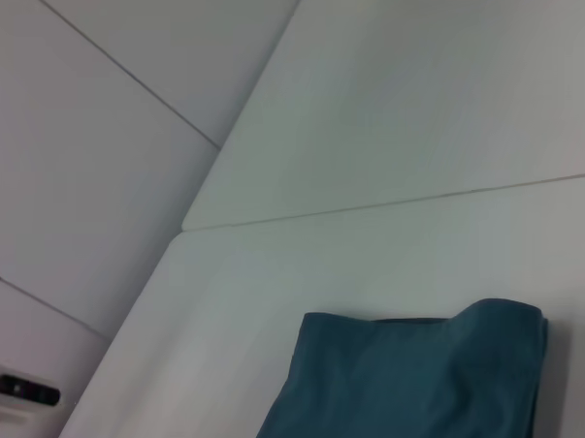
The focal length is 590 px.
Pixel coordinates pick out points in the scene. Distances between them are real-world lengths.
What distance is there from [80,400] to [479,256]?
2.194ft

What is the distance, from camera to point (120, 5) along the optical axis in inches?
40.31

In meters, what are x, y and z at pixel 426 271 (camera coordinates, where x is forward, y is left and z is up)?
(0.528, -0.120, -0.048)

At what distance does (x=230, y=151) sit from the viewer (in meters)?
1.05

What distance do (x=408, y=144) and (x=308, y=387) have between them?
0.964ft

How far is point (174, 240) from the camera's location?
1.00m

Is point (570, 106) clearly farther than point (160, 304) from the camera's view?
No

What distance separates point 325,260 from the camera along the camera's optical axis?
0.65 m

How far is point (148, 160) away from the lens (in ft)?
3.45

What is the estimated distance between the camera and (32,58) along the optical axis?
93.8 cm

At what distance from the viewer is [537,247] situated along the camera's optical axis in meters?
0.46

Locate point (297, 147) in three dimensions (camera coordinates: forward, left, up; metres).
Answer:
(0.864, -0.007, 0.105)

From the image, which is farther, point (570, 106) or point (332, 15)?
point (332, 15)

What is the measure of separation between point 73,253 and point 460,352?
72.7cm

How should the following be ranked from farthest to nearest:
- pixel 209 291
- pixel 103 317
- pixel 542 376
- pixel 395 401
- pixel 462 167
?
pixel 103 317, pixel 209 291, pixel 462 167, pixel 395 401, pixel 542 376

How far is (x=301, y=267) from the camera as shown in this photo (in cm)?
67.3

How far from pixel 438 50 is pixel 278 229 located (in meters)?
0.30

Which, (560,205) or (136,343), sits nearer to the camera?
(560,205)

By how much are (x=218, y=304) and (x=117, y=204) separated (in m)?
0.35

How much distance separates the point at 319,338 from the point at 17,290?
0.58 metres

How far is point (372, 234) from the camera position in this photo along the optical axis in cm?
61.6

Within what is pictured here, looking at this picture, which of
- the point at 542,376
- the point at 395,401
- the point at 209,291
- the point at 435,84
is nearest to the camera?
the point at 542,376

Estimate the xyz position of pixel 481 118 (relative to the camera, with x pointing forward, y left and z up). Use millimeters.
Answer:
(598, -192, 102)
